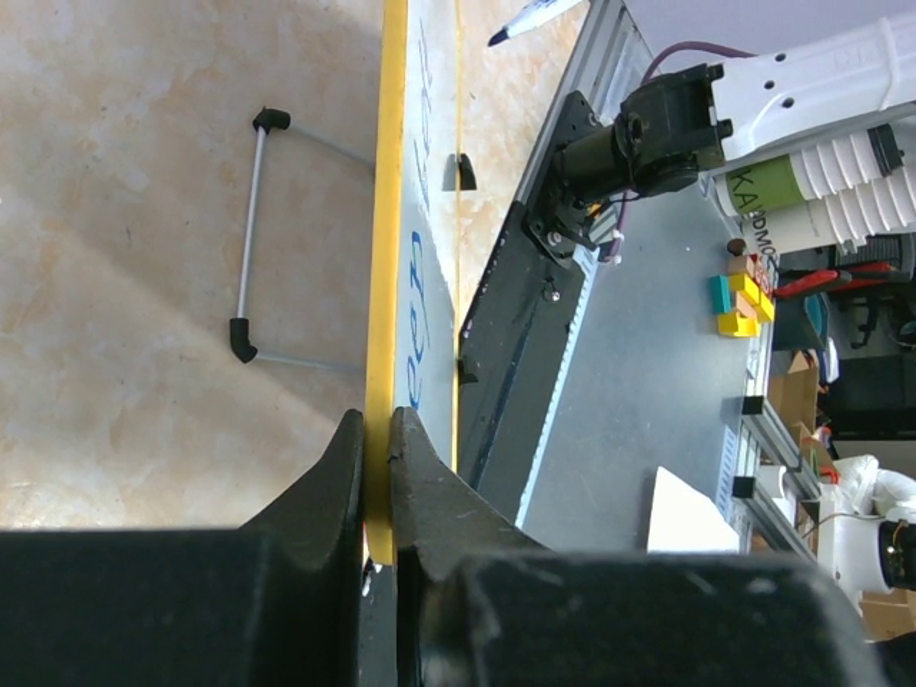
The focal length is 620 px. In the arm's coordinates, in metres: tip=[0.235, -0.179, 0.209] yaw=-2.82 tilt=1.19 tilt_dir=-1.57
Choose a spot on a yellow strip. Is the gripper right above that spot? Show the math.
Yellow strip: pixel (390, 149)
Spot straight below the gripper: (124, 447)
Gap right in the picture ≈ -0.005 m (measured parallel to the ground, though from here the point appears right of the landing spot)
Gap up in the picture ≈ 0.067 m
Picture right, in the arm's axes = (cos(yaw), sin(yaw)) = (cos(-2.82), sin(-2.82)) = (-0.949, -0.316)
Picture up, in the arm's axes = (-sin(yaw), cos(yaw)) = (0.316, -0.949)
Move = gap right · picture right + gap up · picture up = -0.005 · (-0.949, -0.316) + 0.067 · (0.316, -0.949) = (0.026, -0.062) m
Target = tip + move = (0.235, -0.179) + (0.026, -0.062) = (0.261, -0.241) m
Distance to move = √(0.026² + (-0.062)²) = 0.067 m
Lined up (within 0.02 m)? 0.067 ≥ 0.02, so no
